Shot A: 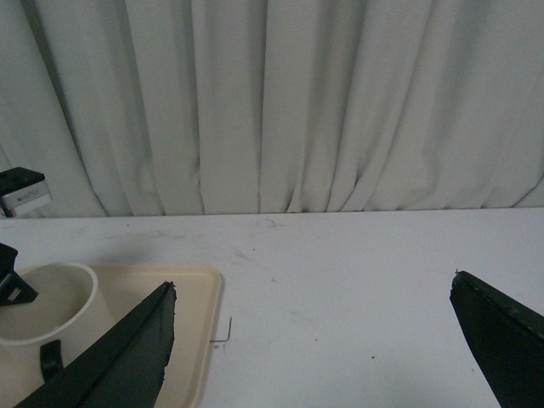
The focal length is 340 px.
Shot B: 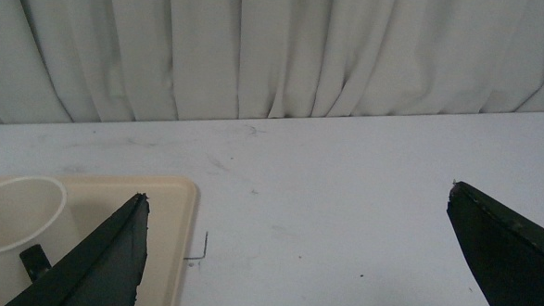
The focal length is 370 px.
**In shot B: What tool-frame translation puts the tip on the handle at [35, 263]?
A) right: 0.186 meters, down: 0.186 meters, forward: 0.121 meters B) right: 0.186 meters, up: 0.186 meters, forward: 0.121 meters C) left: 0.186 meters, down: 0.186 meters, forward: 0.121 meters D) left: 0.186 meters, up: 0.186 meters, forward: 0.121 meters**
C)

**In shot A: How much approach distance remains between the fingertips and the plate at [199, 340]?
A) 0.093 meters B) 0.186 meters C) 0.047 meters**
B)

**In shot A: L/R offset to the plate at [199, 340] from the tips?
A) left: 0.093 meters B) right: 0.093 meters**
A)

